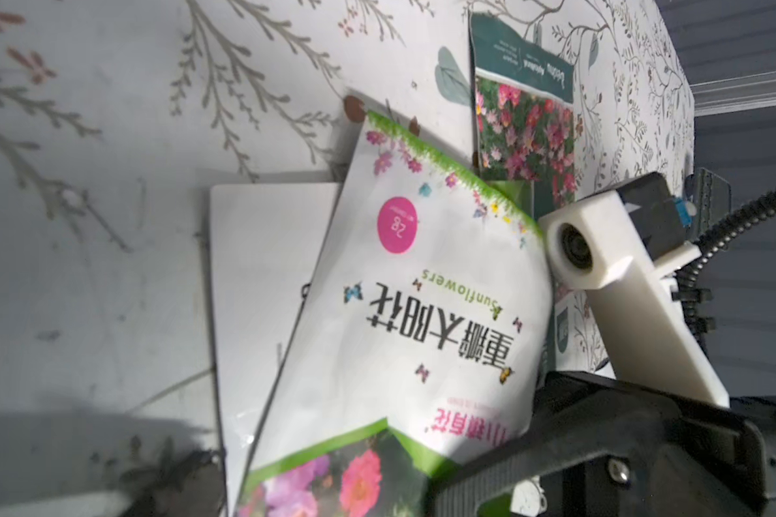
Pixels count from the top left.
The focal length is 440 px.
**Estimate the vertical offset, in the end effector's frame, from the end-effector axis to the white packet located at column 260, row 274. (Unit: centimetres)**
That's 2.9 cm up, gripper frame.

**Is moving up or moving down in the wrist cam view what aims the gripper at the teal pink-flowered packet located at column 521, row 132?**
Looks like up.

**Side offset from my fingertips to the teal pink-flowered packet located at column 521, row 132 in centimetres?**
It comes to 4.8 cm right.

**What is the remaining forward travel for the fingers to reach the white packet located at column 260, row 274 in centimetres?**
Something like 2.9 cm.

